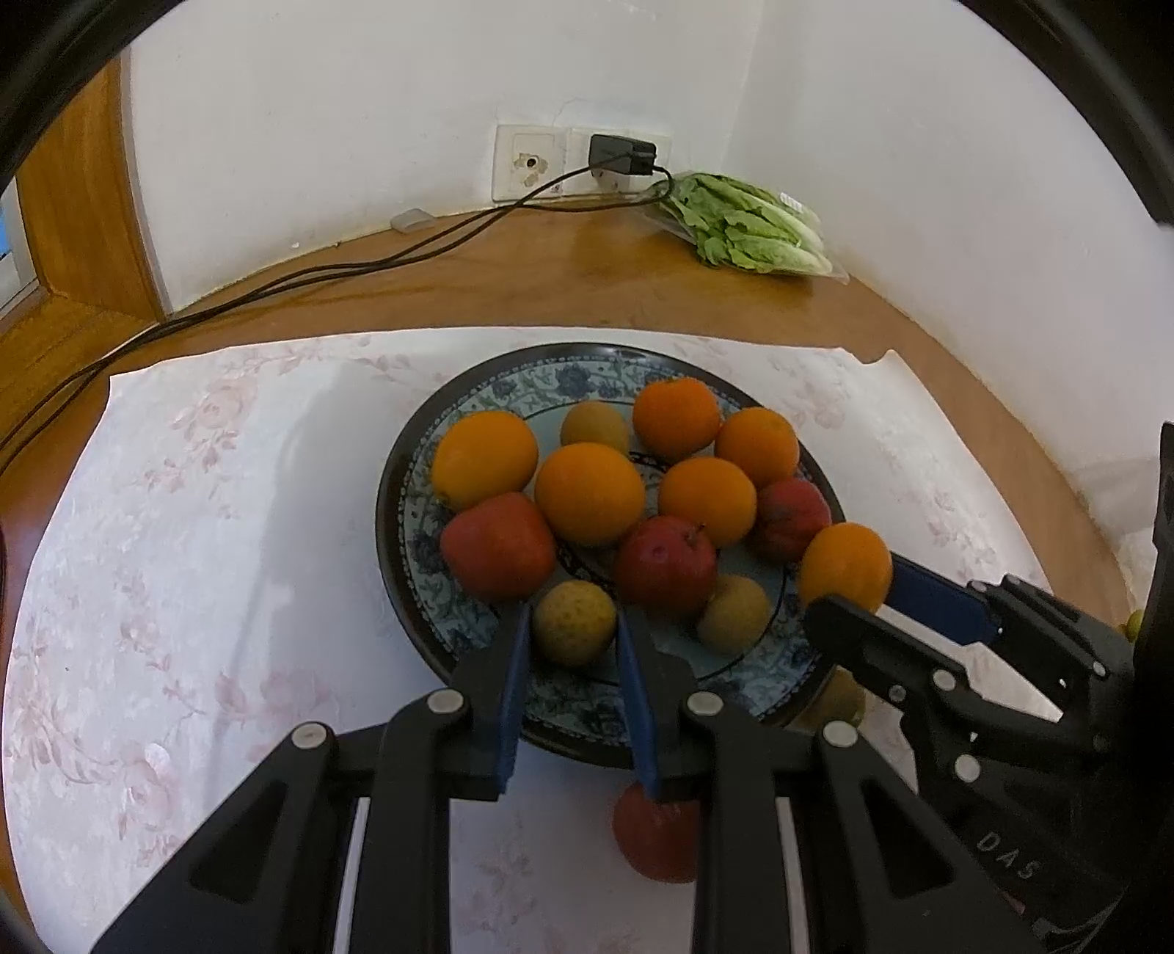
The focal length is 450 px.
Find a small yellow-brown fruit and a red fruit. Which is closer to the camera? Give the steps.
Small yellow-brown fruit: at (574, 623), depth ≈ 11.2 cm
Red fruit: at (656, 837), depth ≈ 8.5 cm
Depths: 8.5 < 11.2
Answer: red fruit
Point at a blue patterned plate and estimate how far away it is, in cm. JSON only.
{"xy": [412, 543], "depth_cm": 13.4}
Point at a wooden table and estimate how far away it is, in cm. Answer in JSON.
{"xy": [551, 279], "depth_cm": 29.8}
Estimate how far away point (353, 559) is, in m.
0.140
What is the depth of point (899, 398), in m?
0.265
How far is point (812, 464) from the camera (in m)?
0.176
